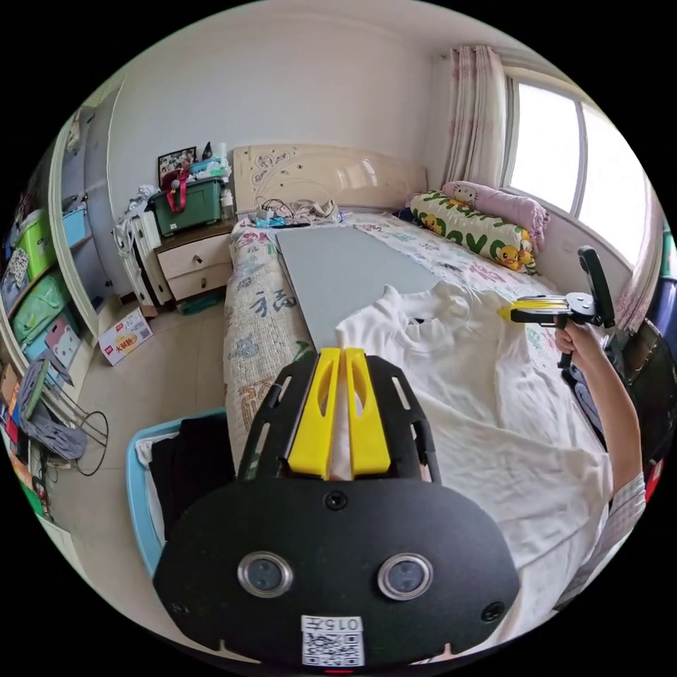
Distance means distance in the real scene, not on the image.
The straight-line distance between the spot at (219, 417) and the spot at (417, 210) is 2236 millimeters.
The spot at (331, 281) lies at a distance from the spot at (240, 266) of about 467 millimeters.
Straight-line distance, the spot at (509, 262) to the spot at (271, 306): 1636 millimeters.
